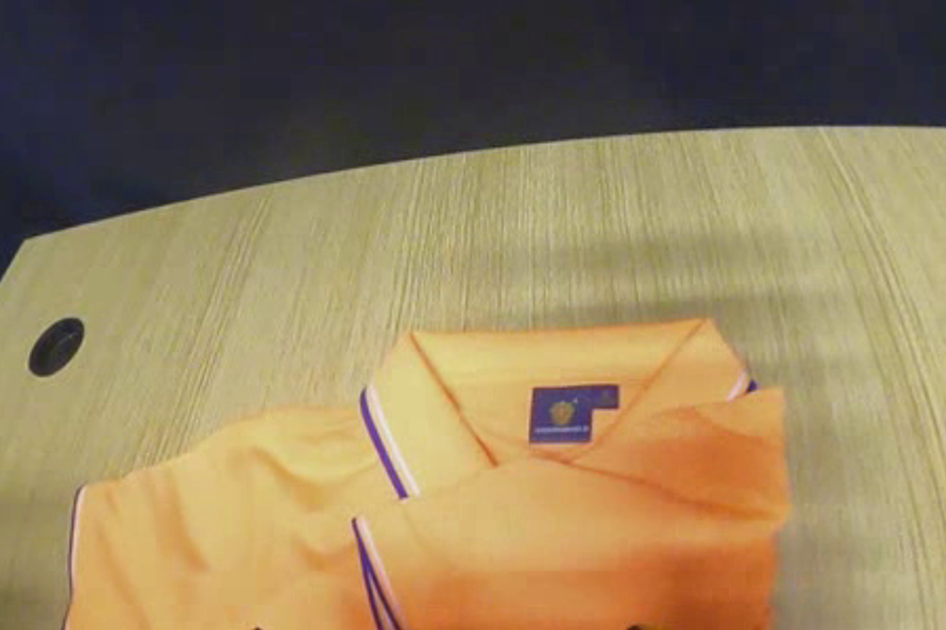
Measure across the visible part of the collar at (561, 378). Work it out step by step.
Real size ≈ 17.2 cm
Edges: (364, 425), (723, 340)
Size in the image = √((723 - 364)² + (425 - 340)²) = 369 px
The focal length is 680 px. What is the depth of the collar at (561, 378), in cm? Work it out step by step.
Depth = focal length × real size / size in the image = 680 × 17.2 / 369 = 31.7 cm
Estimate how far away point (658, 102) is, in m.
0.356
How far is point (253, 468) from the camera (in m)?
0.324
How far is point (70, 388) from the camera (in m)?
0.406
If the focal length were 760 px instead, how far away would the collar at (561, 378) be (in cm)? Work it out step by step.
Depth = focal length × real size / size in the image = 760 × 17.2 / 369 = 35.4 cm
